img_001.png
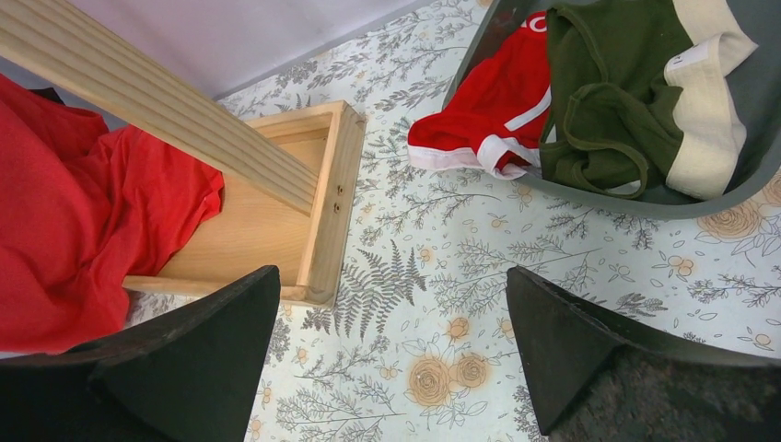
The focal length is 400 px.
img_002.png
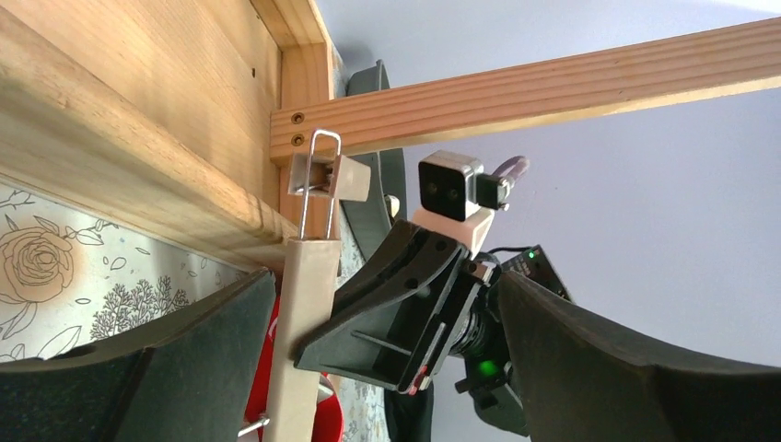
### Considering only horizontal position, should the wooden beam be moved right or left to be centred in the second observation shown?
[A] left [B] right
[A] left

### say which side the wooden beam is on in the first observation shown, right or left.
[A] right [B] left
[B] left

